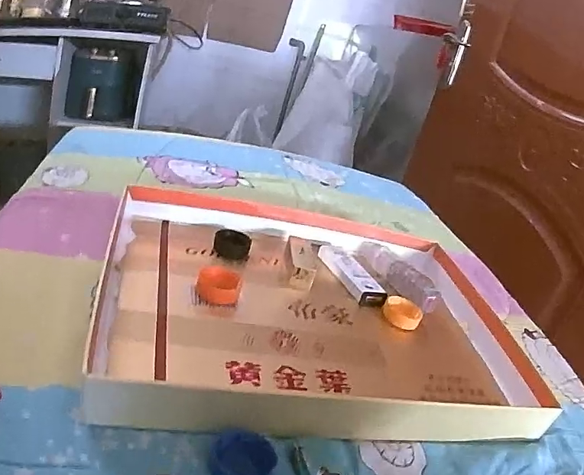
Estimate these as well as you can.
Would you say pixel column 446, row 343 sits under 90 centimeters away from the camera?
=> Yes.
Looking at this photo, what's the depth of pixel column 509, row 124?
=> Pixel column 509, row 124 sits 89.3 centimeters from the camera.
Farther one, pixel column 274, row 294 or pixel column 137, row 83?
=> From the camera's viewpoint, the farther of pixel column 274, row 294 and pixel column 137, row 83 is pixel column 137, row 83.
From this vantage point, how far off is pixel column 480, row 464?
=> The depth of pixel column 480, row 464 is 24.0 centimeters.
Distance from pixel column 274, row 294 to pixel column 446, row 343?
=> Going straight from pixel column 446, row 343 to pixel column 274, row 294 covers 14.2 centimeters.
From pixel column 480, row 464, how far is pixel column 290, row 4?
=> The 3D distance between pixel column 480, row 464 and pixel column 290, row 4 comes to 215.3 centimeters.
